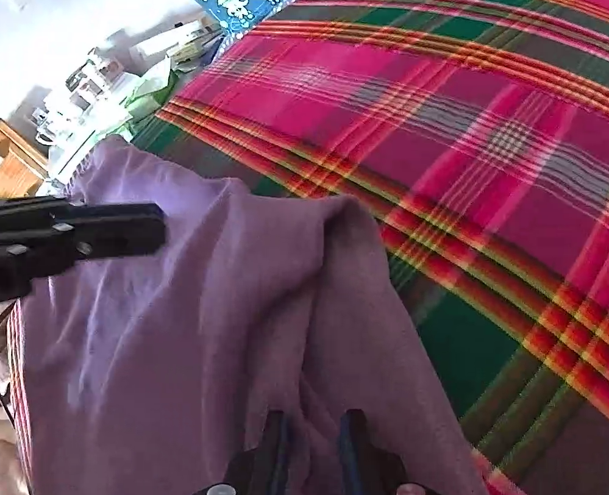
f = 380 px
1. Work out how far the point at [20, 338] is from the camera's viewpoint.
23.8 cm
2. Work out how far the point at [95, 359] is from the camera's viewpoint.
18.8 cm
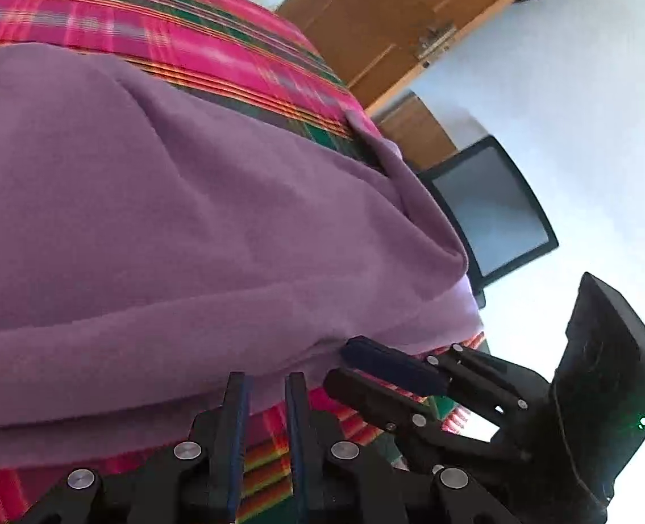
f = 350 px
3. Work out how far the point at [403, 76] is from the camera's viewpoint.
90.8 cm
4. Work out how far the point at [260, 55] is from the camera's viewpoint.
37.3 cm
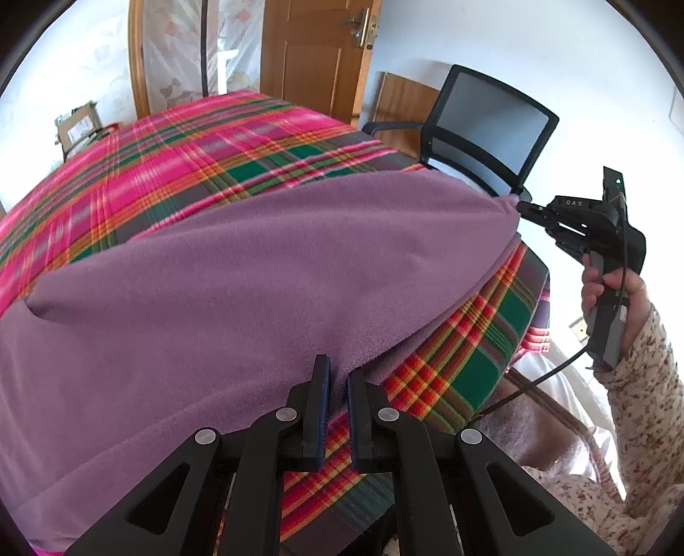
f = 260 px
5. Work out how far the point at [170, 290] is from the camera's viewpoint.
13.7 cm
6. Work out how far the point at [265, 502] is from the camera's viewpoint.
4.4 cm
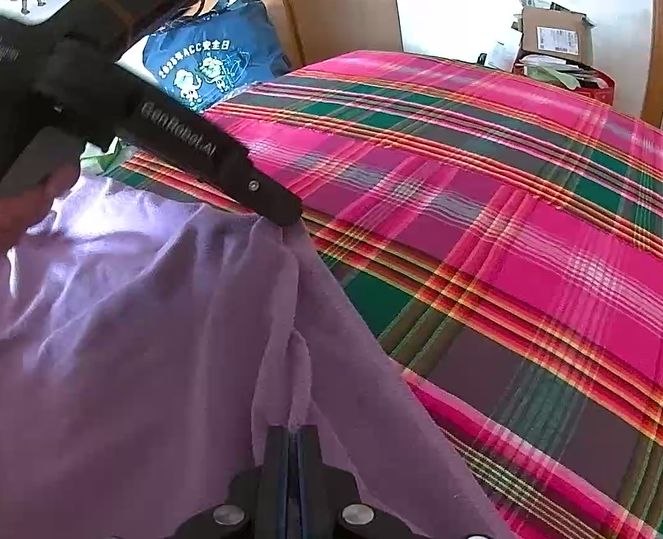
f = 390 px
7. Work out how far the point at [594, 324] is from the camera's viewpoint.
16.9 cm
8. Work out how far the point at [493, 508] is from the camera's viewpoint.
11.4 cm
